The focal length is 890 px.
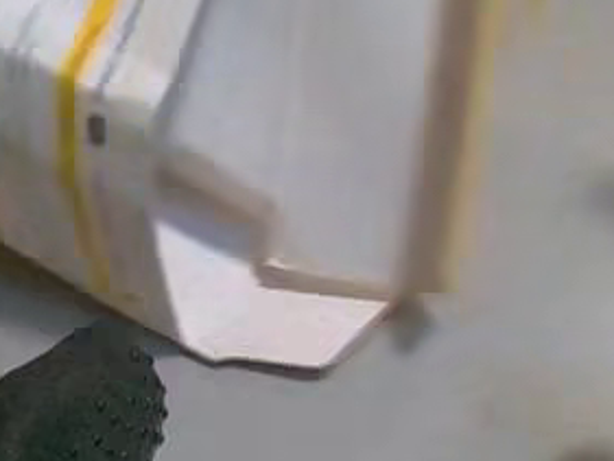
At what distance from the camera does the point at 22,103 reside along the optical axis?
0.118 m

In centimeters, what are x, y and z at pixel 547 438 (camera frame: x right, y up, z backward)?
(3.3, -2.9, -12.1)

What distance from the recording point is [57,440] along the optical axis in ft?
0.247

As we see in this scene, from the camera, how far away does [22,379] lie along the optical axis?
83 mm

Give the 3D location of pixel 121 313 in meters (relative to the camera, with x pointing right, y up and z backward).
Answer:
(-0.029, -0.013, -0.140)

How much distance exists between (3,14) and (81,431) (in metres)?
0.062

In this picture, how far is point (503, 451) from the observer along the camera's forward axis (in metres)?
0.120

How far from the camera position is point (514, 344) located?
13.5 centimetres

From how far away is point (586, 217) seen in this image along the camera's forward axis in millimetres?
159

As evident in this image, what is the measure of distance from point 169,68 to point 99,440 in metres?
0.050

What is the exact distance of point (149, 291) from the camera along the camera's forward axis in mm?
138

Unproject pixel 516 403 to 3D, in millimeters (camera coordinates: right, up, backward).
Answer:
(30, -25, -126)

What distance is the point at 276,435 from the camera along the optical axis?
4.90 inches

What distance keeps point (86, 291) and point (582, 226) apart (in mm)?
86

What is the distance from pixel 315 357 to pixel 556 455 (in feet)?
0.126

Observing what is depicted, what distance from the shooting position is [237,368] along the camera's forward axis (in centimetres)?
13.6
